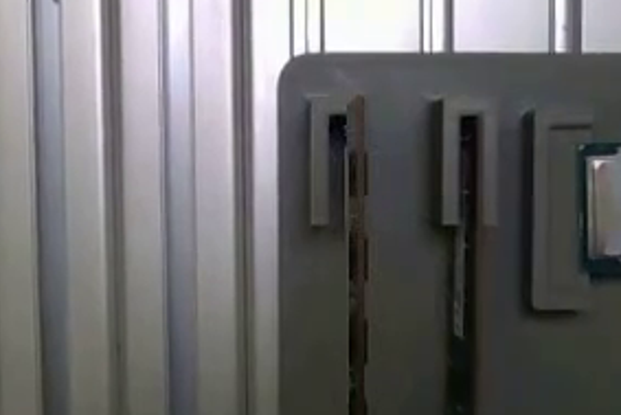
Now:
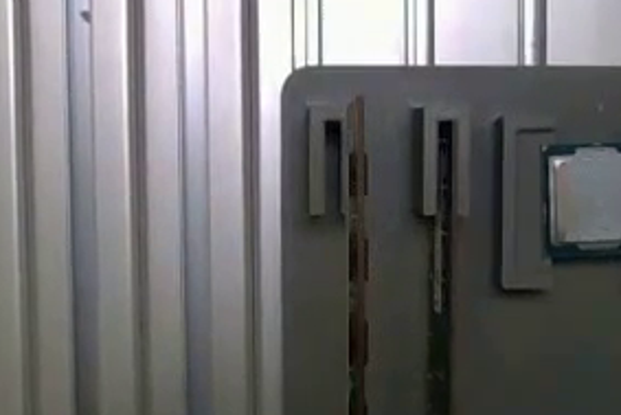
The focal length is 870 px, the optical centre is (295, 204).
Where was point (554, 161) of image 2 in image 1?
[592, 162]
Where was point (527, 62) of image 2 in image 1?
[559, 48]
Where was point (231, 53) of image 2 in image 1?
[220, 38]
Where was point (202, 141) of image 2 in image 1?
[188, 137]
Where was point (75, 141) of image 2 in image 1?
[42, 139]
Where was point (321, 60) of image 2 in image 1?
[323, 46]
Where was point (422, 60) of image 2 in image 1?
[439, 46]
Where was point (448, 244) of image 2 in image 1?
[471, 259]
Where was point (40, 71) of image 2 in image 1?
[2, 59]
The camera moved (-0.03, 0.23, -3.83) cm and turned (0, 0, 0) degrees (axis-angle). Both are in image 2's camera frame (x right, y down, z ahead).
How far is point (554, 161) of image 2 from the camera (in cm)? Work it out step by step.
Same point in image 1: (592, 162)
Lens distortion: small
Corrected for the turn = (592, 162) rotated by (0, 0, 0) degrees = (592, 162)
Disparity in x = 592 - 554 = 38 px
Pixels from centre = 592 - 295 = 297 px
Depth = (focal length * move right - pixels from centre * move ahead) / disparity = (870 * (-0.03) - 297 * (-3.83)) / 38 = (-26.1 - (-1137.51)) / 38 = 1111.41 / 38 = 29.2 cm
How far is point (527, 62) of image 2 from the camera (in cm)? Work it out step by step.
Same point in image 1: (559, 48)
Lens distortion: small
Corrected for the turn = (559, 48) rotated by (0, 0, 0) degrees = (559, 48)
Disparity in x = 559 - 527 = 32 px
Pixels from centre = 559 - 295 = 264 px
Depth = (focal length * move right - pixels from centre * move ahead) / disparity = (870 * (-0.03) - 264 * (-3.83)) / 32 = (-26.1 - (-1011.12)) / 32 = 985.02 / 32 = 30.8 cm
